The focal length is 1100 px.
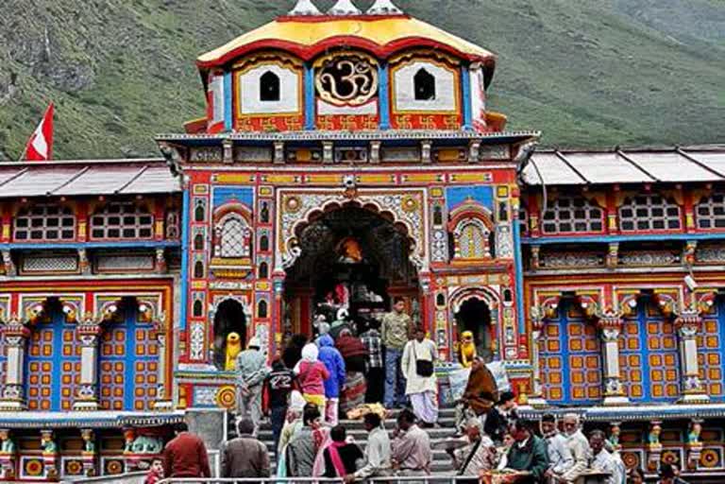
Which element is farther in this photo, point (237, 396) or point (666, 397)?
point (666, 397)

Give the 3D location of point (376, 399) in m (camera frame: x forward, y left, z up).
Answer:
(21.92, -0.27, -3.14)

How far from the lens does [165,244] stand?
2442 centimetres

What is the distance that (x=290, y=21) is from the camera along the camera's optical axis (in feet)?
83.3

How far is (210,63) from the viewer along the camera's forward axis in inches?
944

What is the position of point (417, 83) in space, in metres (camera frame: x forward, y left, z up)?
(24.20, -1.22, 3.49)

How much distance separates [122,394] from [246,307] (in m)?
4.14

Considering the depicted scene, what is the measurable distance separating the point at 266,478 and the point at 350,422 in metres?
5.33

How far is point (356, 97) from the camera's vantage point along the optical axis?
78.8ft

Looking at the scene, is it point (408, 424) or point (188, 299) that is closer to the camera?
point (408, 424)

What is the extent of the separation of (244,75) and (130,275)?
17.0ft

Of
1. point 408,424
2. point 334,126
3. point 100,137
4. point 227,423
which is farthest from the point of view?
point 100,137

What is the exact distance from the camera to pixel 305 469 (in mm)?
15406

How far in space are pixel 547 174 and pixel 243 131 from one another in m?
7.26

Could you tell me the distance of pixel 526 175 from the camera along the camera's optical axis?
25.6 m

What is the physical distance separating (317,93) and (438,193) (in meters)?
3.45

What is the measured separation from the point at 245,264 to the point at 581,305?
306 inches

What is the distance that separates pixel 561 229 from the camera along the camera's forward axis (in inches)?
986

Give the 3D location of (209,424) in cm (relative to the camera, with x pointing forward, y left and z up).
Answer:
(1942, 271, -323)

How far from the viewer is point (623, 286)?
81.9 feet

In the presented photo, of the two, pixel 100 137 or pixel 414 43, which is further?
pixel 100 137

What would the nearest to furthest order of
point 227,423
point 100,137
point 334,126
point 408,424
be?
point 408,424
point 227,423
point 334,126
point 100,137

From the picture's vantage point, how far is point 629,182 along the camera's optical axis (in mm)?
24547
